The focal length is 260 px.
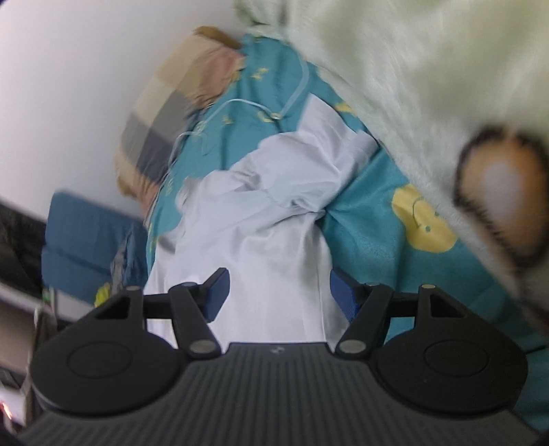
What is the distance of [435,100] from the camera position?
0.075m

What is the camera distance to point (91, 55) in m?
0.738

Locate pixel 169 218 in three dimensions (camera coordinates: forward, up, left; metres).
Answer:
(0.643, -0.014, 0.294)

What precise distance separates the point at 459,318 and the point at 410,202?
0.159 metres

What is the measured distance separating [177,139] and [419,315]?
35.07 inches

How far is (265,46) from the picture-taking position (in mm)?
582

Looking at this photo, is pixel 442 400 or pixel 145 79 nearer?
pixel 442 400

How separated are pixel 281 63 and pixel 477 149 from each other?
0.501m

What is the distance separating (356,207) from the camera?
23.2cm

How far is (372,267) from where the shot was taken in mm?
193

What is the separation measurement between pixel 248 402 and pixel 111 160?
4.355 ft

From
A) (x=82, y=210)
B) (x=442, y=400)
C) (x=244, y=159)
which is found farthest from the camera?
(x=82, y=210)

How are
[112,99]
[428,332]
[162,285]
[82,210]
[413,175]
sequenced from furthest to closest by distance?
[82,210] → [112,99] → [162,285] → [413,175] → [428,332]

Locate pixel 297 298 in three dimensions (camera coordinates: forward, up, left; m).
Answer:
(0.209, -0.073, -0.016)

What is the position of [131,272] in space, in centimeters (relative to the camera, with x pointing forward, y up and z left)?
(92.9, -24.9, 62.1)

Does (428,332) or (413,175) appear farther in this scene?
(413,175)

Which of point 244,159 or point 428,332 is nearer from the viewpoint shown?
point 428,332

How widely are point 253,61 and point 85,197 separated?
3.706ft

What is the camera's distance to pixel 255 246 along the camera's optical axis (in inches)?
10.97

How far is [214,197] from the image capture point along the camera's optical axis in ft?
1.313

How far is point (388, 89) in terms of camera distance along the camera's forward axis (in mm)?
102

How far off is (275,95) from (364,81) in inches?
13.94

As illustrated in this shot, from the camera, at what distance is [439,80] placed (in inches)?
2.68
